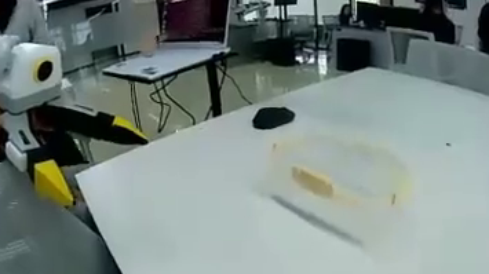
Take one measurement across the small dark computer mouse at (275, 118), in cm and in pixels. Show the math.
True size ~ 9.3 cm
Endpoints: (254, 118), (294, 118)
Apparent size = 294 - 254 = 40 px
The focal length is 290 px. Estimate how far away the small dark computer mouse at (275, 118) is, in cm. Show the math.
Distance = focal length * true size / apparent size = 290 * 9.3 / 40 = 67.4 cm
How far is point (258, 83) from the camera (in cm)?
396.9
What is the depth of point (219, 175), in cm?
47.8
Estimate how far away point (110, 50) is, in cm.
479.3
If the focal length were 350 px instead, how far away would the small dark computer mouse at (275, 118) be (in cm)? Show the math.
Distance = focal length * true size / apparent size = 350 * 9.3 / 40 = 81.4 cm
